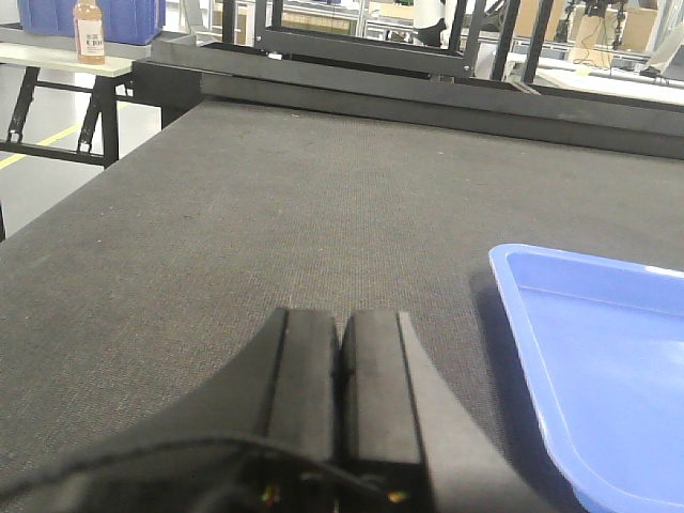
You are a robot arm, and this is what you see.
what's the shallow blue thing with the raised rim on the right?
a blue plastic tray
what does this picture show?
a robot gripper's closed fingers over a dark tabletop with a blue tray on the right and a cluttered workspace behind.
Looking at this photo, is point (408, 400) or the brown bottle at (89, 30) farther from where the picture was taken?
Farther: the brown bottle at (89, 30)
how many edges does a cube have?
twelve
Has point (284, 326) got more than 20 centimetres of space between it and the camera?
No.
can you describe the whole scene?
a gripper reaches in from the bottom over a mostly bare, dark grey-brown table, with part of a blue tray at the right. behind it there's a black frame, a light table with an orange-tinted bottle and a blue bin on the left, and some cardboard boxes in the background. the place looks like a lab or workshop.
